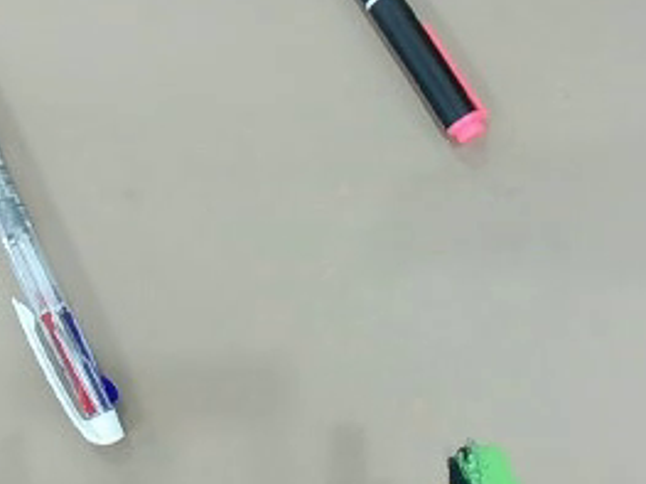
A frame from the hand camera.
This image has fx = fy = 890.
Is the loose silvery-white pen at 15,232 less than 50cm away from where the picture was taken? yes
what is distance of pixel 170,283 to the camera about 25cm
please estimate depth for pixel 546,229 about 25cm
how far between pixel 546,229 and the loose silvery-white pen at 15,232 about 15cm
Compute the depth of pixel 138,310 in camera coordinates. about 25cm
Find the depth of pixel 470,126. about 25cm
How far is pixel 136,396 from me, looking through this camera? about 25cm
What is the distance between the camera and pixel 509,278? about 25cm
